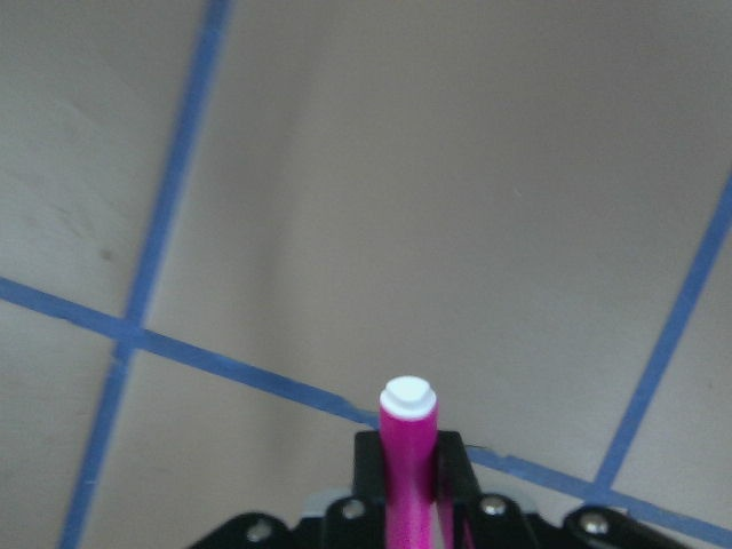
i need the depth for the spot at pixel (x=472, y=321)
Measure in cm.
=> Approx. 24.5 cm
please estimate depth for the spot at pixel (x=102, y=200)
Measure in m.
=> Approx. 0.229 m
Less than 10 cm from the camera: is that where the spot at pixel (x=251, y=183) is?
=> No
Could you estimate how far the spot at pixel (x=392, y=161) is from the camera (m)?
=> Approx. 0.229 m
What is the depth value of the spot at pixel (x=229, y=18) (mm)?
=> Approx. 215 mm
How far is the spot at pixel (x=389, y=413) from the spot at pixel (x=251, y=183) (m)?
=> Approx. 0.129 m
